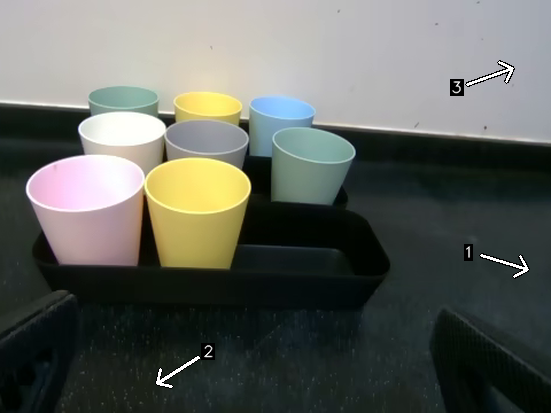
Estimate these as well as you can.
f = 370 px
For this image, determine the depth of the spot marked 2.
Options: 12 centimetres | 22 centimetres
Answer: 22 centimetres
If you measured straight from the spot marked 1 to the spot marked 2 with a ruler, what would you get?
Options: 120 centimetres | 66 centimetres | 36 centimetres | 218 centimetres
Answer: 36 centimetres
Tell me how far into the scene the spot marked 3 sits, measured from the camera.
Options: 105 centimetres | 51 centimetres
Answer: 51 centimetres
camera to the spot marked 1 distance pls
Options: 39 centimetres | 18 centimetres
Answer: 39 centimetres
